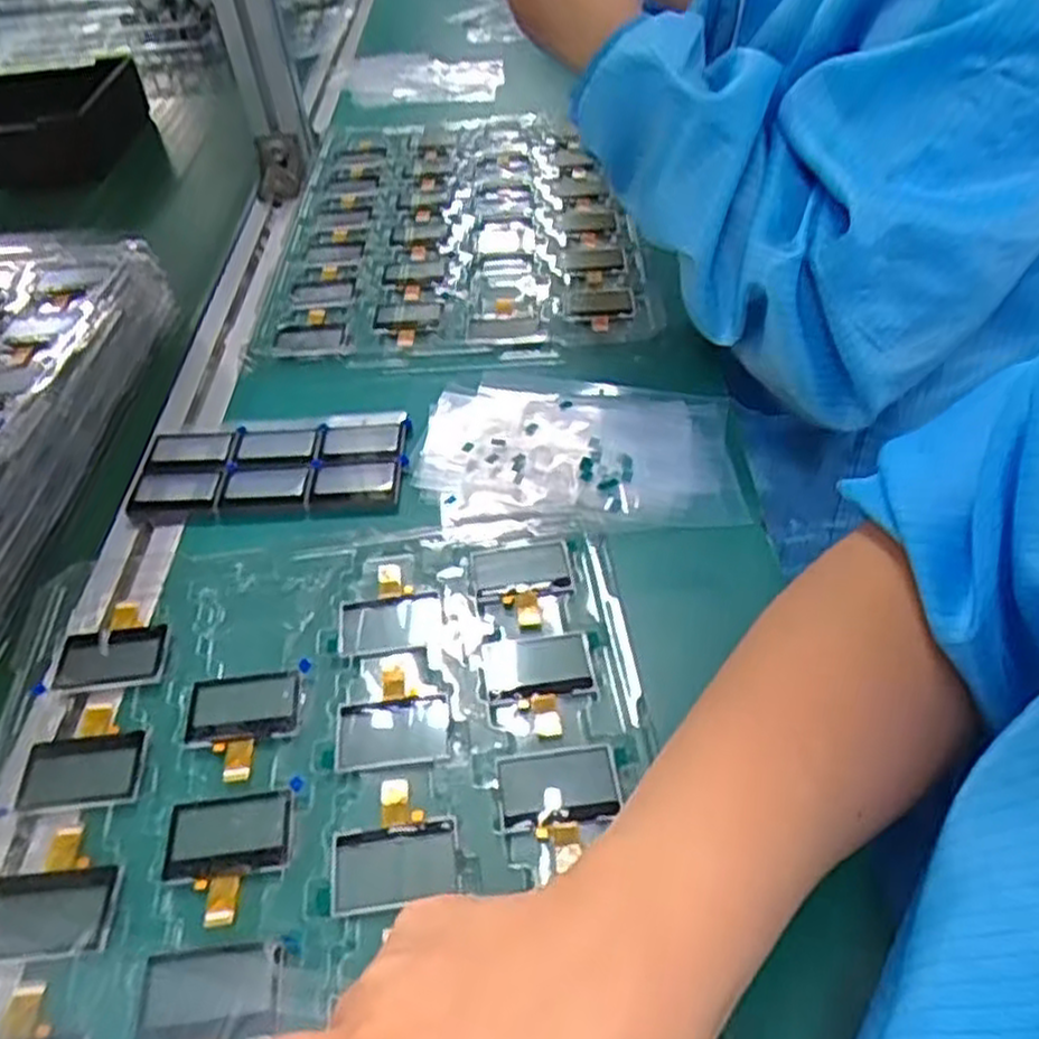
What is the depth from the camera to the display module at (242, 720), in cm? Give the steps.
Opposite edges: (186, 727), (296, 727)
Real size across the line of sight ~ 4.6 cm
Size in pixels = 296 - 186 = 110 px
Focal length ~ 860 px
Depth = focal length * real size / size in pixels = 860 * 4.6 / 110 = 36.0 cm
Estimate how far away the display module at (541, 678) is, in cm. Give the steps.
Opposite edges: (482, 682), (595, 682)
Real size across the line of sight ~ 4.8 cm
Size in pixels = 595 - 482 = 113 px
Depth = focal length * real size / size in pixels = 860 * 4.8 / 113 = 36.5 cm
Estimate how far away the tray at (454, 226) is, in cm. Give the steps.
Opposite edges: (253, 334), (664, 321)
Real size across the line of sight ~ 31.2 cm
Size in pixels = sqrt((664 - 253)**2 + (334 - 321)**2) = 411 px
Depth = focal length * real size / size in pixels = 860 * 31.2 / 411 = 65.3 cm
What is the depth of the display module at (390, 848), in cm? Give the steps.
Opposite edges: (391, 780), (391, 909)
Real size across the line of sight ~ 4.8 cm
Size in pixels = 909 - 780 = 129 px
Depth = focal length * real size / size in pixels = 860 * 4.8 / 129 = 32.0 cm
